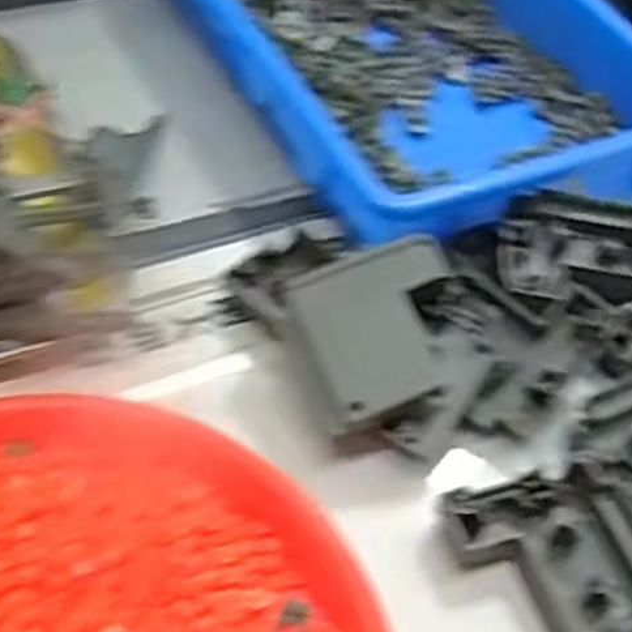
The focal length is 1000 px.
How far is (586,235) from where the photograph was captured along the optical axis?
0.537m

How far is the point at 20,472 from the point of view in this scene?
405mm

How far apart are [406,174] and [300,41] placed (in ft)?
0.433

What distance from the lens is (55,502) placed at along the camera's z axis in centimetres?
39.6

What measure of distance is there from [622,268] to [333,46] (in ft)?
0.782

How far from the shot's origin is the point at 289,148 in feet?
1.913

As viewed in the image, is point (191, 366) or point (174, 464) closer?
point (174, 464)

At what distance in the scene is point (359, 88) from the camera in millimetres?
632

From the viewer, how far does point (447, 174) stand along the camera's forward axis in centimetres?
59.6

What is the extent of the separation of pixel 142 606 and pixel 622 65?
458 millimetres

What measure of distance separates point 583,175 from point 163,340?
0.267 meters

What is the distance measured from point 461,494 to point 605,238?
0.180 metres

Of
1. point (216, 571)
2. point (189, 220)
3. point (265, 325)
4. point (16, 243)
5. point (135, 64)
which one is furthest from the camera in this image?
point (135, 64)

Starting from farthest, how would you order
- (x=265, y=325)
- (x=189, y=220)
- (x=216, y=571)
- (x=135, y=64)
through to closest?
(x=135, y=64) → (x=189, y=220) → (x=265, y=325) → (x=216, y=571)

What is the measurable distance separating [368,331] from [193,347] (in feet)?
0.297

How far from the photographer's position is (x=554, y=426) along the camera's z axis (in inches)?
18.89

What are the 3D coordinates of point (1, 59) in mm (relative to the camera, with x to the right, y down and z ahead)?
(-189, -154, 590)

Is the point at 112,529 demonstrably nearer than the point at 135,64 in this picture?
Yes

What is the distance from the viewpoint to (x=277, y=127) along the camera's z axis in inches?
23.09

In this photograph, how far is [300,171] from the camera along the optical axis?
0.572 meters

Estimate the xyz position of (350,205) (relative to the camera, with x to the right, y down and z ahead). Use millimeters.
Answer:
(18, -59, 528)

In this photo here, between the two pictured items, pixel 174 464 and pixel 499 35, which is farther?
pixel 499 35

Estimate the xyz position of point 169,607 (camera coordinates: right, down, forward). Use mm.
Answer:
(-55, 109, 377)
